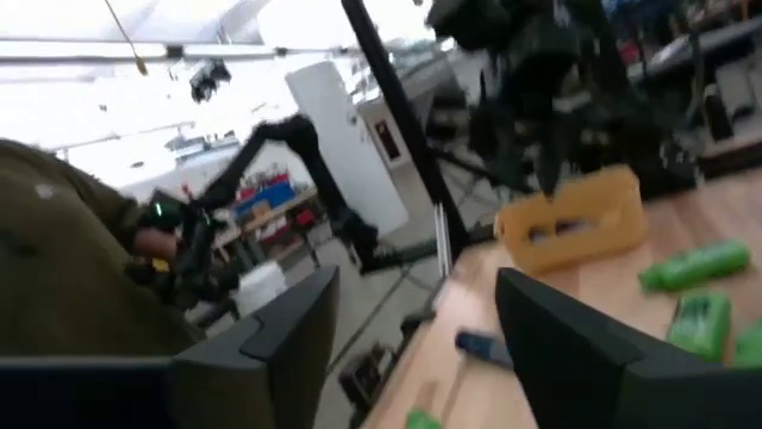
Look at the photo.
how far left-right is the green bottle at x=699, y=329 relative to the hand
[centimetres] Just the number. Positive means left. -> -25.2
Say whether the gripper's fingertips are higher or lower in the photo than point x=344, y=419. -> higher
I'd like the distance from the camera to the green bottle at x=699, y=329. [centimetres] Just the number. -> 32.0
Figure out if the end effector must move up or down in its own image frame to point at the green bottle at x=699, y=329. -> down
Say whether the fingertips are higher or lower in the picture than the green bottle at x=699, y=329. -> higher
